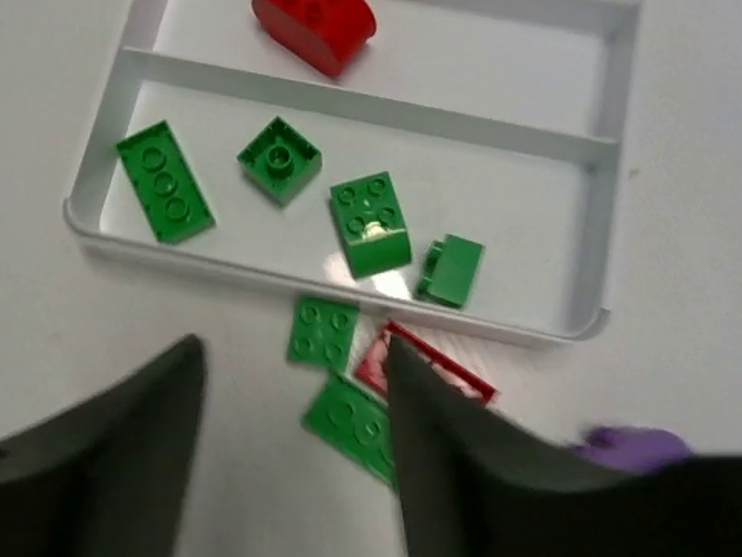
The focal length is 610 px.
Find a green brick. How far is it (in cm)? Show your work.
Location: (162, 181)
Edges: (137, 197), (190, 172)
Span in the image = √((190 - 137)² + (197 - 172)²) = 59 px
Actual span ≈ 3.2 cm
Distance from the camera = focal length · actual span / span in the image = 610 · 3.2 / 59 = 33.1 cm
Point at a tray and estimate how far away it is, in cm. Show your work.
Location: (485, 94)
Edges: (113, 54), (623, 128)
Span in the image = √((623 - 113)² + (128 - 54)²) = 515 px
Actual span ≈ 26.5 cm
Distance from the camera = focal length · actual span / span in the image = 610 · 26.5 / 515 = 31.4 cm
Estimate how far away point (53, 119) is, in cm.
35.2
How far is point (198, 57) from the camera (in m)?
0.350
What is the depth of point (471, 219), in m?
0.325
